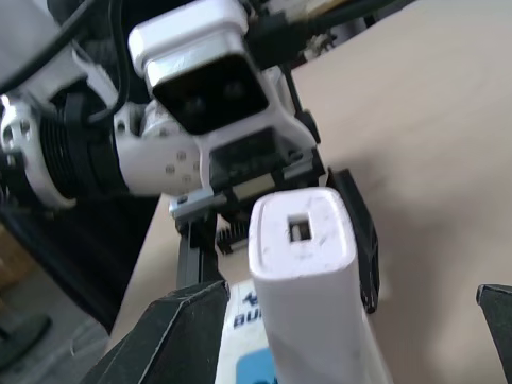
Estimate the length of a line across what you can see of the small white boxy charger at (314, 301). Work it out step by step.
Physical span ≈ 2.6 cm
Edge pixels: (261, 309), (359, 295)
Apparent span = √((359 − 261)² + (309 − 295)²) = 99 px
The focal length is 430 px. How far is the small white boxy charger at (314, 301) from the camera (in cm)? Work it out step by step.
Depth = focal length × physical span / apparent span = 430 × 2.6 / 99 = 11.3 cm
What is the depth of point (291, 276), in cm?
10.2
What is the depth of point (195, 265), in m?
0.186
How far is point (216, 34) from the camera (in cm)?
15.7
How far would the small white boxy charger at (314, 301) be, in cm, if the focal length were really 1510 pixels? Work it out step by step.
Depth = focal length × physical span / apparent span = 1510 × 2.6 / 99 = 39.7 cm
